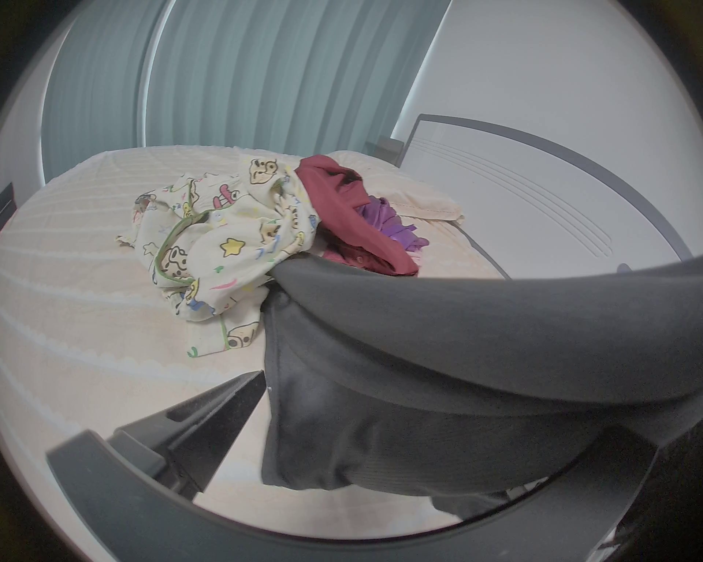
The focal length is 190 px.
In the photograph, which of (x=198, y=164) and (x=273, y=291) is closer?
(x=273, y=291)

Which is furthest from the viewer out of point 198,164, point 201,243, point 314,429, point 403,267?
point 198,164

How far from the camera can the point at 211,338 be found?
148mm

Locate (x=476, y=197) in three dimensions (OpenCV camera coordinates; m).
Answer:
(0.464, -0.310, 0.590)

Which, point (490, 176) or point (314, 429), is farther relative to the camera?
point (490, 176)

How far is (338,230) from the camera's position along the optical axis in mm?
251

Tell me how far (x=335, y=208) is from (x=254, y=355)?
0.195 m

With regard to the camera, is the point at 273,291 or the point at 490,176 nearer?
the point at 273,291

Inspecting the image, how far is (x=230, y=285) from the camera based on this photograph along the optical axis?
5.42 inches

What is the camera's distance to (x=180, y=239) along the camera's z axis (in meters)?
0.151

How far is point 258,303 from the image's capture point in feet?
0.596

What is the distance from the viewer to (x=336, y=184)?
302 mm

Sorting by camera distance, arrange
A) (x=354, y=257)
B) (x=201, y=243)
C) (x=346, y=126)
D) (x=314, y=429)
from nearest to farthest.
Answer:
(x=314, y=429) < (x=201, y=243) < (x=354, y=257) < (x=346, y=126)

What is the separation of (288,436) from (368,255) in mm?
244

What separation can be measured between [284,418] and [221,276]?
127 mm

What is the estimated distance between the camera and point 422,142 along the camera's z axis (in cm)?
85.6

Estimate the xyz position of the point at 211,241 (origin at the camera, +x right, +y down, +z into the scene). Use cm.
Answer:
(-13.3, -3.7, 15.5)

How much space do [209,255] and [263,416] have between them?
0.148 meters

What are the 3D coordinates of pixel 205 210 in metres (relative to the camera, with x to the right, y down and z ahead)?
(-0.200, -0.097, 0.213)

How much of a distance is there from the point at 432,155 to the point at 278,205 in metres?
0.926

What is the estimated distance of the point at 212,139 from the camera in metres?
0.902

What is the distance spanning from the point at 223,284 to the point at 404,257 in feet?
0.776

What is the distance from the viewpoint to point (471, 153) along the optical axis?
587 mm
